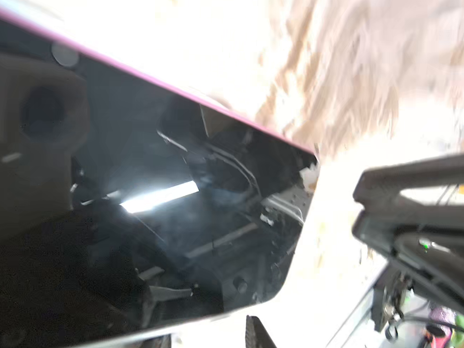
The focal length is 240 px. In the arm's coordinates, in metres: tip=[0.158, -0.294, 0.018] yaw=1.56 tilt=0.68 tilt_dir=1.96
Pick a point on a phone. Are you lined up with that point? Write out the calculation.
Phone: pixel (111, 193)
Where the gripper would land if lowered straight down: (199, 329)
Offset right in the picture ≈ -0.031 m
Offset up in the picture ≈ 0.056 m
Picture right, in the arm's axes = (cos(yaw), sin(yaw)) = (cos(1.56), sin(1.56)) = (0.011, 1.000)
Picture up, in the arm's axes = (-sin(yaw), cos(yaw)) = (-1.000, 0.011)
Move = offset right × picture right + offset up × picture up = -0.031 × (0.011, 1.000) + 0.056 × (-1.000, 0.011) = (-0.056, -0.030) m
Target = tip + move = (0.158, -0.294) + (-0.056, -0.030) = (0.102, -0.324) m
Length of the move = √((-0.056)² + (-0.030)²) = 0.064 m
Lined up (within 0.02 m)? 0.064 ≥ 0.02, so no
